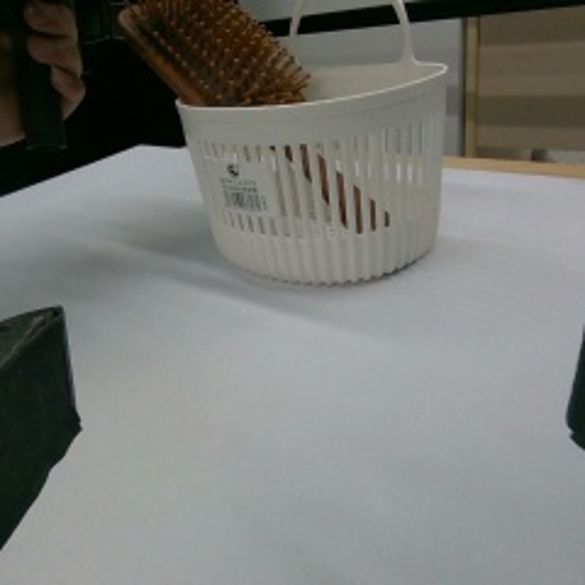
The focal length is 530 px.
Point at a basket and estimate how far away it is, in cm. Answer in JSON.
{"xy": [330, 205], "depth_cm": 27.5}
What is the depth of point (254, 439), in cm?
20.5
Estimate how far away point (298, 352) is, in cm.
25.0
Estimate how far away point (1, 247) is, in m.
0.44
